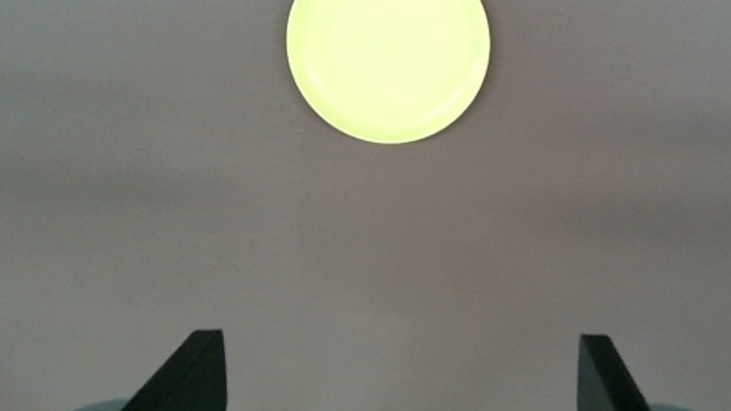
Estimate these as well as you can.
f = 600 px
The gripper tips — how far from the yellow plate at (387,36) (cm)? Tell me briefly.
My estimate: 42.3 centimeters.

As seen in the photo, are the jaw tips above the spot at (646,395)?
Yes.

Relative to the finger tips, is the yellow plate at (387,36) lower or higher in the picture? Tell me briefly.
In the picture, the yellow plate at (387,36) appears higher than the finger tips.

